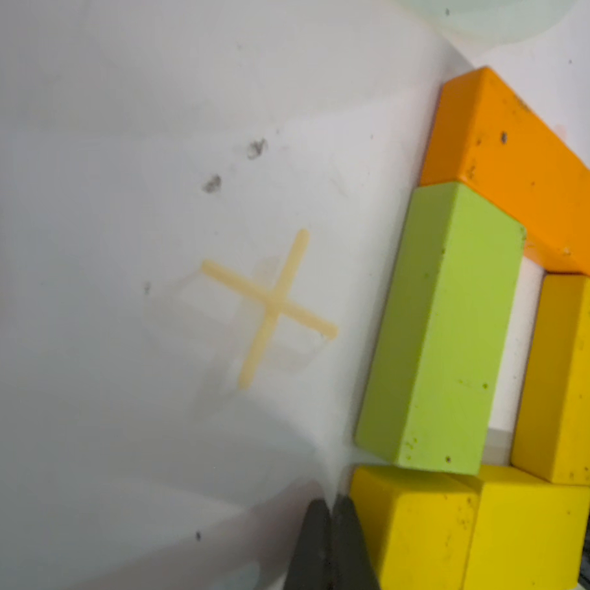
The green block @ (424, 416) — how long is it? Roughly is fine. Tell me briefly. 59 mm, roughly.
What's the camera's distance to the green block @ (424, 416)? Roughly is fine. Tell me briefly. Around 95 mm.
